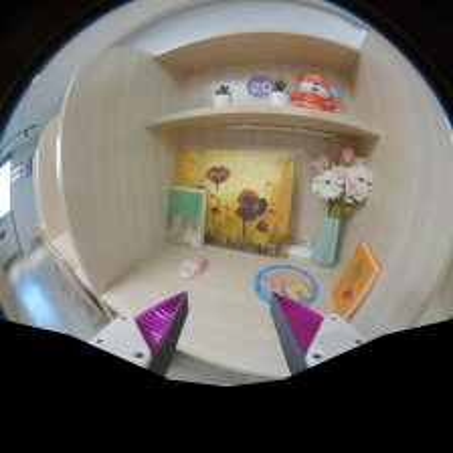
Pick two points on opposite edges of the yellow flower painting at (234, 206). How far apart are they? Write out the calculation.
Physical size ≈ 38.4 cm
Edges: (234, 150), (234, 247)
Size in pixels = 247 - 150 = 97 px
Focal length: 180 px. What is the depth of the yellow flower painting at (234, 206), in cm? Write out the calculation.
Depth = focal length × physical size / size in pixels = 180 × 38.4 / 97 = 71.3 cm
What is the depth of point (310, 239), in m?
0.700
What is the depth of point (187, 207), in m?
0.708
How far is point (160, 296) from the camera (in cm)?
47.1
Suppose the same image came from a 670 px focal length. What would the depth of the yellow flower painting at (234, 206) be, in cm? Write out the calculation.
Depth = focal length × physical size / size in pixels = 670 × 38.4 / 97 = 265.2 cm
